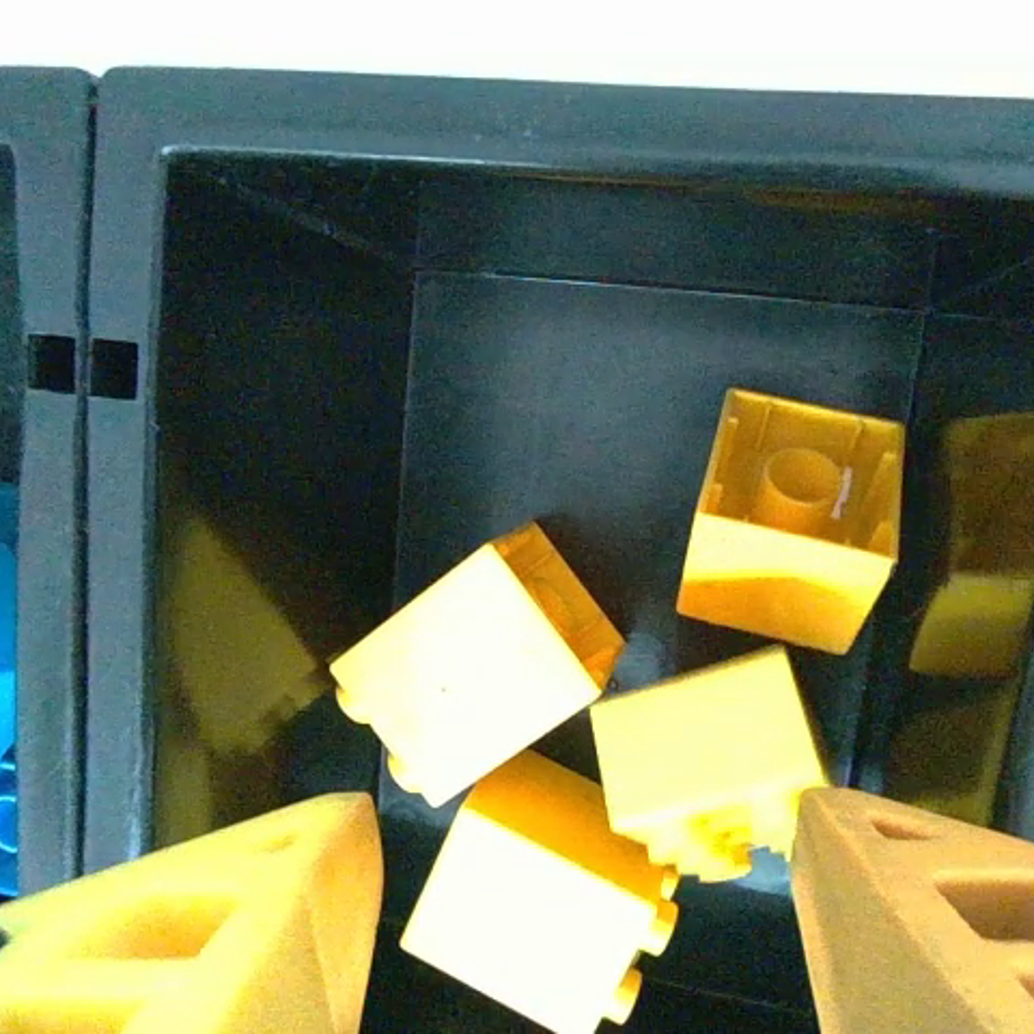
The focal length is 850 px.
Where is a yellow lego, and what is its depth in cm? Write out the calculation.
Pixel: (539, 910)
Edges: (446, 839), (658, 951)
Span in the image = sqrt((658 - 446)^2 + (951 - 839)^2) = 240 px
Actual span ≈ 4.3 cm
Depth = focal length * actual span / span in the image = 850 * 4.3 / 240 = 15.2 cm
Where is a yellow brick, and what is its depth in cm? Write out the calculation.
Pixel: (711, 755)
Edges: (608, 809), (815, 742)
Span in the image = sqrt((815 - 608)^2 + (809 - 742)^2) = 218 px
Actual span ≈ 3.5 cm
Depth = focal length * actual span / span in the image = 850 * 3.5 / 218 = 13.6 cm
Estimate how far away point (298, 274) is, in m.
0.135
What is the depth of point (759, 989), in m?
0.177
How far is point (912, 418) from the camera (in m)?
0.155
